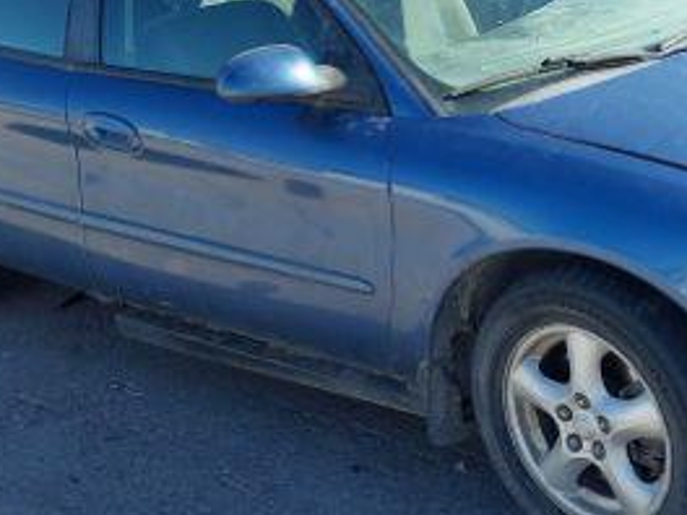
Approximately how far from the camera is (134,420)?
13.7 feet

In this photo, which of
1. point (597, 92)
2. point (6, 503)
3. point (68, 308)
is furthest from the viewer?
point (68, 308)

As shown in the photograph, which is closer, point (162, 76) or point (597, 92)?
point (597, 92)

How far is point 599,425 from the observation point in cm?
299

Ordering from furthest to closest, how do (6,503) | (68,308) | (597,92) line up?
(68,308) → (6,503) → (597,92)

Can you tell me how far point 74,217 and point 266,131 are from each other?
3.05 ft

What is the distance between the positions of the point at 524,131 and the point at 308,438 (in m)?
1.30

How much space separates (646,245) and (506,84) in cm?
71

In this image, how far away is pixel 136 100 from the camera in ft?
12.6

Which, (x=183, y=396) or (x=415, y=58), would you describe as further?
(x=183, y=396)

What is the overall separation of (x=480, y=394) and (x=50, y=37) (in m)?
1.83

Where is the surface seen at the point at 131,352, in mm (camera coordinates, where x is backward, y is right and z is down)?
(-4678, -701, 316)

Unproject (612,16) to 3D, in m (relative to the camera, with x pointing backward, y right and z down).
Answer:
(-3.64, 0.74, -0.66)

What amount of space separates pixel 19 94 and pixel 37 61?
0.39 feet

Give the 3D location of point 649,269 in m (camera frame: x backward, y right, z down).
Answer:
(-2.73, 0.63, 0.03)

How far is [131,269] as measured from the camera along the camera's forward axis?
13.3 feet

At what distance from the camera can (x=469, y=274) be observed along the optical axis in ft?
10.3

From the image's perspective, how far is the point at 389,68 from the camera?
130 inches

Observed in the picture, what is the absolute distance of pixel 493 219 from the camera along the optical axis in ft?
9.84

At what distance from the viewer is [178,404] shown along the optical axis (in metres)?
4.25

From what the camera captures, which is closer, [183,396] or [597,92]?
[597,92]

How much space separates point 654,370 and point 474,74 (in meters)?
0.93

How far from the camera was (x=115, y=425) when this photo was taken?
416cm
